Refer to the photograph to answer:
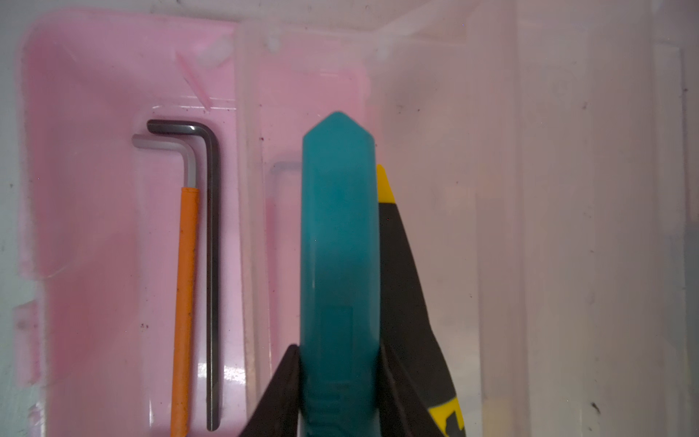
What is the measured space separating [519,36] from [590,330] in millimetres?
279

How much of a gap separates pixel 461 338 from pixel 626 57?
1.076 ft

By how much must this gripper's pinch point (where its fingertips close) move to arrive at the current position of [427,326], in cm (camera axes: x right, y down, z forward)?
(4.3, -0.4, 1.8)

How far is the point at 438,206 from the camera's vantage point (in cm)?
21.6

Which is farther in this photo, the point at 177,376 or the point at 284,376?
the point at 177,376

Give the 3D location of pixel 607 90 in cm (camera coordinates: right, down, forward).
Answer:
(28.2, -12.4, 25.4)

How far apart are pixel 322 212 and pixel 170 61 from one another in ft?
0.404

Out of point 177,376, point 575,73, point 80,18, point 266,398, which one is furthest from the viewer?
point 575,73

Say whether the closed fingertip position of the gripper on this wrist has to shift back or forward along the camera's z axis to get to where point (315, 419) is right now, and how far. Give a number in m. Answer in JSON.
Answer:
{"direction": "back", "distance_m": 0.018}

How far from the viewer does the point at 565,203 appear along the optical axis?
24.1 centimetres

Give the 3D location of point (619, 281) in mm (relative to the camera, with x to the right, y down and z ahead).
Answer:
(292, 61, 252)

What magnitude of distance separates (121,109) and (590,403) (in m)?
0.453

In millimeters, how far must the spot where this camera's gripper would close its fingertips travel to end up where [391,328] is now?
29

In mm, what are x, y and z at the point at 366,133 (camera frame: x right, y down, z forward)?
(10, -27, 84)

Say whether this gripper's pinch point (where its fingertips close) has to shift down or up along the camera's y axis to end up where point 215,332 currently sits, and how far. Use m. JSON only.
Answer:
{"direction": "down", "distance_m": 0.026}

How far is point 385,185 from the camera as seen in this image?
115 mm

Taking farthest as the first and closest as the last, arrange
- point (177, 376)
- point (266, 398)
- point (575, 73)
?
1. point (575, 73)
2. point (177, 376)
3. point (266, 398)

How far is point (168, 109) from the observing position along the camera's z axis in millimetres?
177

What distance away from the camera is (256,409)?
6.5 centimetres

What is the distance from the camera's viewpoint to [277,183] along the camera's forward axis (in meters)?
0.186

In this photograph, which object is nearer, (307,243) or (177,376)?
(307,243)

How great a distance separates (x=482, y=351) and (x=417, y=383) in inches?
6.09

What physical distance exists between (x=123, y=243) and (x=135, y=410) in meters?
0.110

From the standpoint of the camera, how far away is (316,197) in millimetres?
80

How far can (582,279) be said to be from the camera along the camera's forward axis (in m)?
0.243

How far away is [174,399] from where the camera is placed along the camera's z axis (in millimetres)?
166

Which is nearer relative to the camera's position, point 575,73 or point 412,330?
point 412,330
